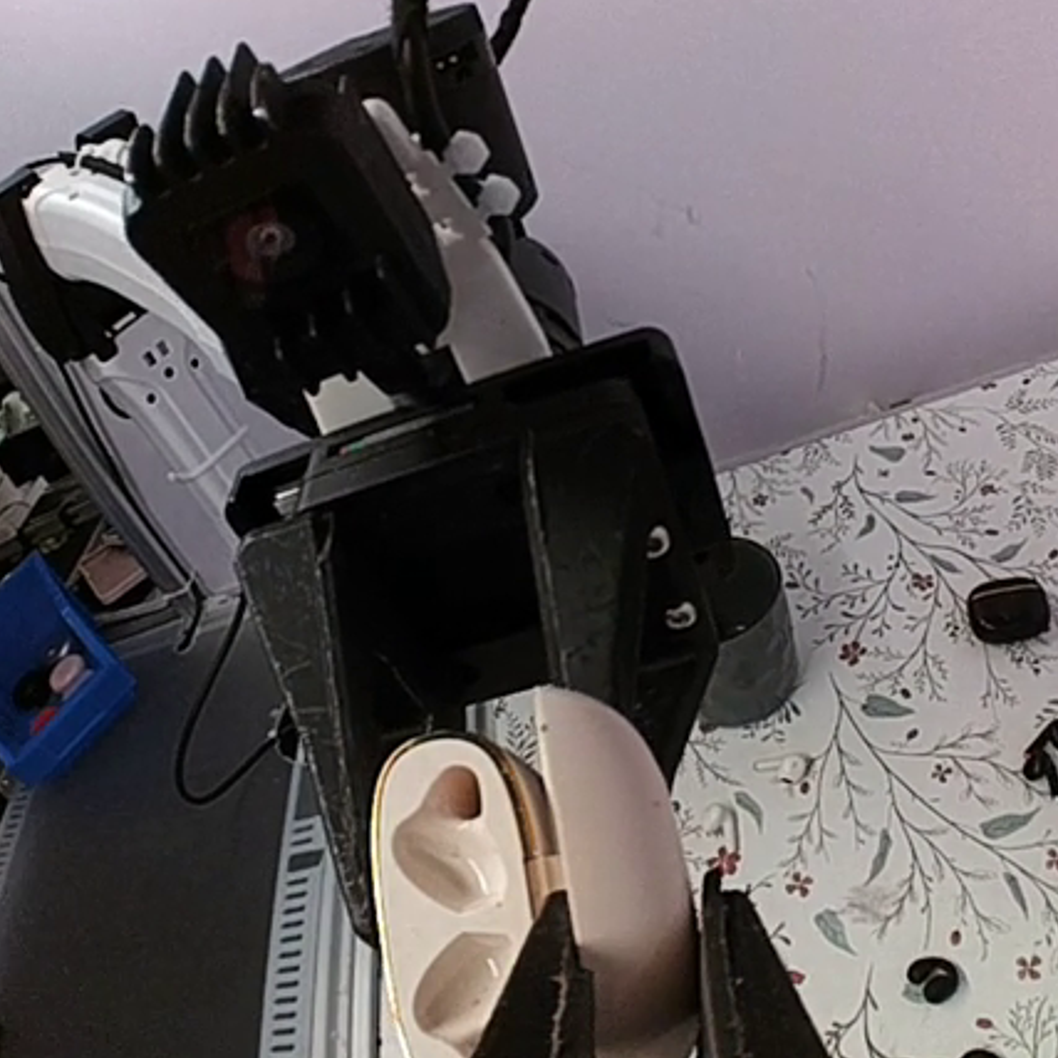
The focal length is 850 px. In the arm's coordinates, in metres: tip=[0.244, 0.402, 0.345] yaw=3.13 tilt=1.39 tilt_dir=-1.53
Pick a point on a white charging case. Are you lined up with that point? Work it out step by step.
White charging case: at (476, 833)
Spot straight below the gripper: (648, 925)
Offset right in the image: about -0.020 m
Offset up in the image: about 0.012 m
Image right, in the arm's axes = (cos(yaw), sin(yaw)) = (cos(3.13), sin(3.13)) = (-1.000, 0.012)
Image up, in the arm's axes = (-sin(yaw), cos(yaw)) = (-0.012, -1.000)
Move = offset right * image right + offset up * image up = -0.020 * (-1.000, 0.012) + 0.012 * (-0.012, -1.000) = (0.020, -0.012) m
New position = tip + move = (0.244, 0.402) + (0.020, -0.012) = (0.264, 0.390) m
Distance to move = sqrt(0.020^2 + (-0.012)^2) = 0.023 m
Lined up (within 0.02 m)? 0.023 >= 0.02, so no
